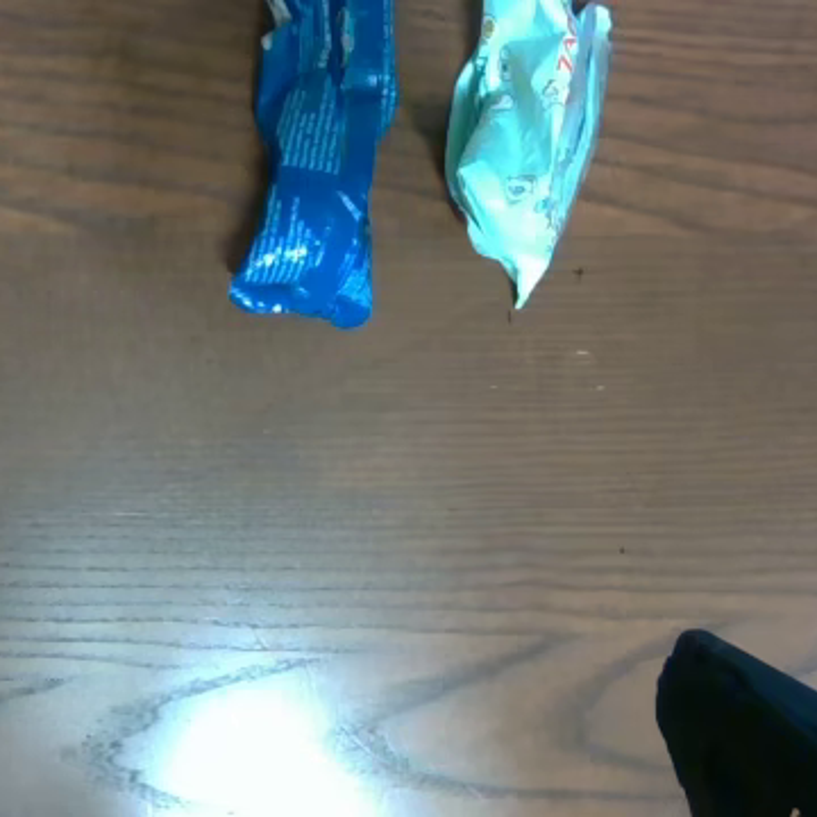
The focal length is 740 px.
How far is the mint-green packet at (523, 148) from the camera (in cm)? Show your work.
Real size ≈ 5.8 cm
Endpoints: (449, 134), (589, 162)
Size in the image = sqrt((589 - 449)^2 + (162 - 134)^2) = 143 px
Distance = focal length * real size / size in the image = 740 * 5.8 / 143 = 30.0 cm
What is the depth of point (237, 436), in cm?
30.8
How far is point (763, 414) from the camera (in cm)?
34.3
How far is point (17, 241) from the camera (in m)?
0.292
